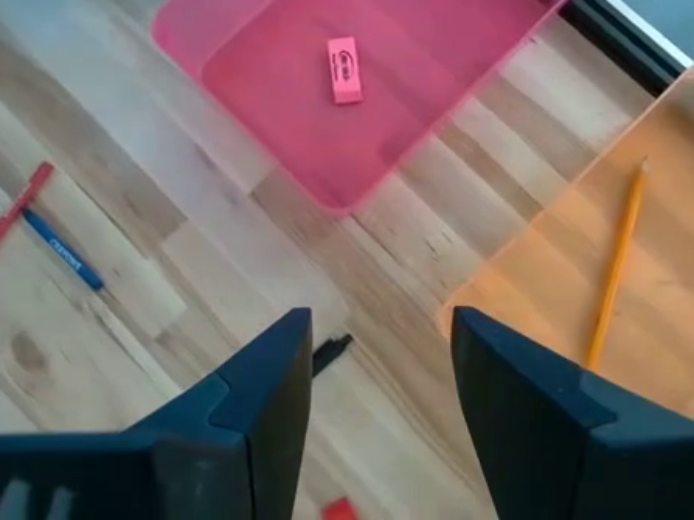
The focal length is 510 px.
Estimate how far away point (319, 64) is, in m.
0.394
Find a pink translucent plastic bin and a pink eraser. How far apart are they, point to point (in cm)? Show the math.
Pink translucent plastic bin: pixel (440, 16), depth ≈ 39.7 cm
Pink eraser: pixel (347, 83), depth ≈ 38.3 cm
Offset across the image ≈ 9.4 cm
Depth offset = 39.7 - 38.3 = 1.4 cm
Distance = √(offset across the image² + depth offset²) = √(9.4² + 1.4²) = 9.5 cm
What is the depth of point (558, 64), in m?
0.390
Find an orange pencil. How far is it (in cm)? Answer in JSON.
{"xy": [626, 233], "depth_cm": 36.5}
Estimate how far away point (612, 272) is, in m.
0.364
